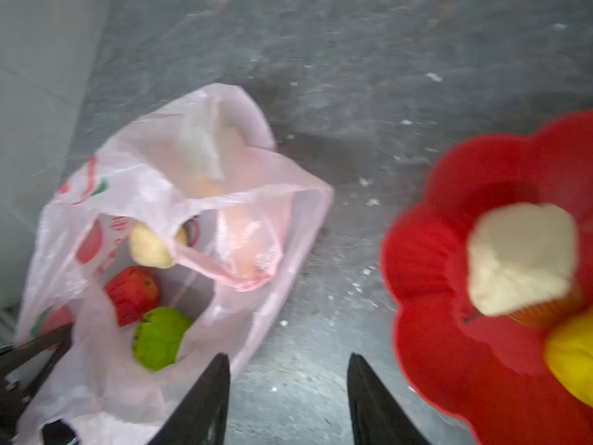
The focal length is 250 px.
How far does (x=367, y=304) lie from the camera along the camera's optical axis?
273 mm

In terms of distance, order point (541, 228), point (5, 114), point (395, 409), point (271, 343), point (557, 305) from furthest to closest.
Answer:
point (5, 114)
point (271, 343)
point (557, 305)
point (541, 228)
point (395, 409)

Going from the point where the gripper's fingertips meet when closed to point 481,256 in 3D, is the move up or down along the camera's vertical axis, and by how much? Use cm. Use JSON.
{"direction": "up", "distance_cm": 2.5}

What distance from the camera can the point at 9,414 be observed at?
0.682ft

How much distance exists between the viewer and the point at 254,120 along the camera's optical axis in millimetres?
276

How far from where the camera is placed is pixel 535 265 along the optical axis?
0.182 metres

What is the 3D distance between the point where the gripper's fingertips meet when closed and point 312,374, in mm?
219

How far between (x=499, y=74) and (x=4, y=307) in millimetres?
933

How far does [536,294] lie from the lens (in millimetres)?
188

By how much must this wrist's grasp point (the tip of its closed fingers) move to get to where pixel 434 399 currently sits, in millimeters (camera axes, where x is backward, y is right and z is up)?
(-108, 113, -82)

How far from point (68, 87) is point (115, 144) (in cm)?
51.7

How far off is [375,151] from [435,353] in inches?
7.83

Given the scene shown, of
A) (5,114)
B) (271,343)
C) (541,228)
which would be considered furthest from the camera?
(5,114)

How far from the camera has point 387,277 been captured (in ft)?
0.733

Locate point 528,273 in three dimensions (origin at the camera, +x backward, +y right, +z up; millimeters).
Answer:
(-184, 166, -34)

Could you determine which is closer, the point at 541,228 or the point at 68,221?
the point at 541,228

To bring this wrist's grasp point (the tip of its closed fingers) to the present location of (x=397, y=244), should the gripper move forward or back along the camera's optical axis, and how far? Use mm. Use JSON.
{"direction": "forward", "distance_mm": 134}

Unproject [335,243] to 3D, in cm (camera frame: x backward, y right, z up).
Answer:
(-29.2, 4.4, -2.3)

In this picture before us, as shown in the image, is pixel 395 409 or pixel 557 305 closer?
pixel 395 409

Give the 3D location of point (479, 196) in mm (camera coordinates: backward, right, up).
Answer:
(-237, 170, 23)

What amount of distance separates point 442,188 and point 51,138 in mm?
753

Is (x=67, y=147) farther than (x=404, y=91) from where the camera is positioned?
Yes

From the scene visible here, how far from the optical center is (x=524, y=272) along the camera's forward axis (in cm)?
18.5

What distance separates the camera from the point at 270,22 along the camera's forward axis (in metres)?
0.361

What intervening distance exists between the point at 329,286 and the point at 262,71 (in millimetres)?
292

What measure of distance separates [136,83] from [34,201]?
354mm

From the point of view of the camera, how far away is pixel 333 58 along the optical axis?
1.054 feet
